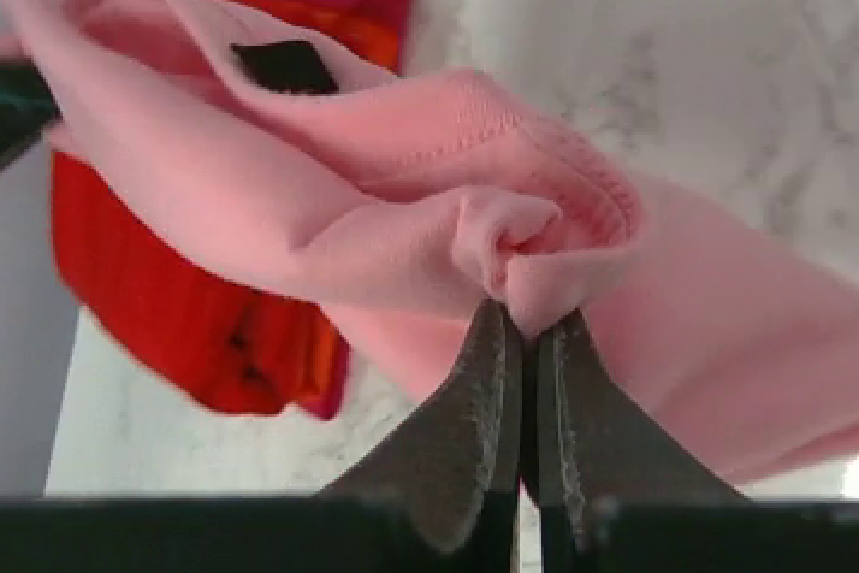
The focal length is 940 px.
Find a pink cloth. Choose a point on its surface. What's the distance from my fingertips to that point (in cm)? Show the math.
Where the fingertips would meet: pixel (534, 324), depth ≈ 14.9 cm
Pink cloth: pixel (821, 384), depth ≈ 17.8 cm
Forward = object depth - fingertip depth = 17.8 - 14.9 = 2.9 cm
Right of the fingertips ≈ 5.4 cm
Down from the fingertips ≈ 1.5 cm
Straight-line distance = √(forward² + right² + down²) = √(2.9² + 5.4² + 1.5²) = 6.3 cm
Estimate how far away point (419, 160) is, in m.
0.17
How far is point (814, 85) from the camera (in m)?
0.34
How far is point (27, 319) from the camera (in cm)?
72.0
